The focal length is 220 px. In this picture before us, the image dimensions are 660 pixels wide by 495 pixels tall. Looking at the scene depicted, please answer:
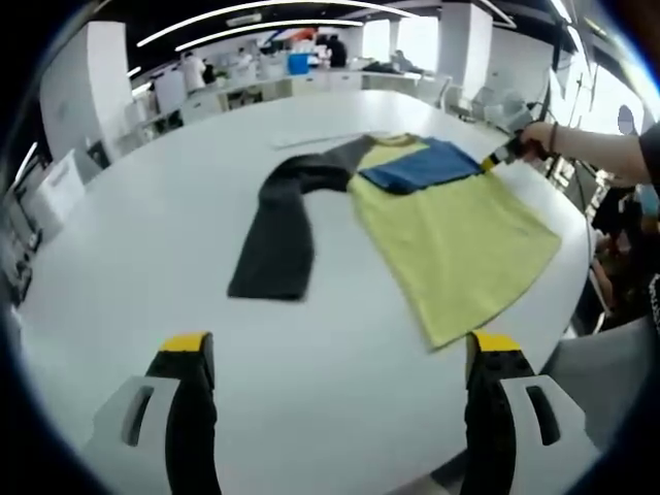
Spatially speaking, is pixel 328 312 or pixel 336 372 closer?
pixel 336 372

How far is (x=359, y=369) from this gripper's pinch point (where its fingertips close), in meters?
0.069

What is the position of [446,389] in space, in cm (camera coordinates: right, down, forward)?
(9.4, 12.7, 14.3)

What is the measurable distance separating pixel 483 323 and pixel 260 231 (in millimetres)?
277

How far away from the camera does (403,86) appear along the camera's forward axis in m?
2.244

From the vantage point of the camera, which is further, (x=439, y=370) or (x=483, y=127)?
(x=483, y=127)

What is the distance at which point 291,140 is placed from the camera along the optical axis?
1.486 ft

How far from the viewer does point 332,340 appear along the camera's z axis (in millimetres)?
179

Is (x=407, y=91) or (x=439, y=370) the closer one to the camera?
(x=439, y=370)

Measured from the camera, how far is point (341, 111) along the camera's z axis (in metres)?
0.620

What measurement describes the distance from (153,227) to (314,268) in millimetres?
302

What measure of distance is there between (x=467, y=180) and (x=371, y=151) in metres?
0.199

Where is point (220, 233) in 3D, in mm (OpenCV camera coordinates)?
(-159, -14, 264)

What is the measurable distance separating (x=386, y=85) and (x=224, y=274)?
3114 mm

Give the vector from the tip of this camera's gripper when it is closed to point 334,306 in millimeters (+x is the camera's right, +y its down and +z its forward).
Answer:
(-1, 9, 77)

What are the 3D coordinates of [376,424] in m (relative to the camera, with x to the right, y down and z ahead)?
(0.031, 0.144, 0.129)

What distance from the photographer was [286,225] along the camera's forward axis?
263mm

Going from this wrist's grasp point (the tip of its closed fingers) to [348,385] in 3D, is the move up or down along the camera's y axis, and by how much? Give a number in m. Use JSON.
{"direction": "down", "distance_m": 0.065}

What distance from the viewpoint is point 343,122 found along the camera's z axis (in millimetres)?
540

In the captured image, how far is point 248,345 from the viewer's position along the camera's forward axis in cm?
17.2

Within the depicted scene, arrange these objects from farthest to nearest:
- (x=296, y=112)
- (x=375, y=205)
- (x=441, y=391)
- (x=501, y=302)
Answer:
(x=296, y=112)
(x=375, y=205)
(x=501, y=302)
(x=441, y=391)

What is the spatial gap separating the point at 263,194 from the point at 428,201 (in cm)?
24.3

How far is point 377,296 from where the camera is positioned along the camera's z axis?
20.8 centimetres

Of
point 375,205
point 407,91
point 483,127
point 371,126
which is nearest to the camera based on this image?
point 375,205

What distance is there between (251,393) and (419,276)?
20.0cm

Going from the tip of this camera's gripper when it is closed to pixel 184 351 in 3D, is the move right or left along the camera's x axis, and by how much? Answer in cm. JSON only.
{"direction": "left", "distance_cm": 6.6}

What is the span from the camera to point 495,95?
281.4 centimetres
